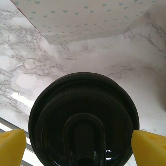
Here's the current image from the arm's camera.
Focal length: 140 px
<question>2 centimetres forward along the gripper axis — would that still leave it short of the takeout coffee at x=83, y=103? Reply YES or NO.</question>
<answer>NO</answer>
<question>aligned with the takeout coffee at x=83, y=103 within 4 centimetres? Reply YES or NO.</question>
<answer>YES</answer>
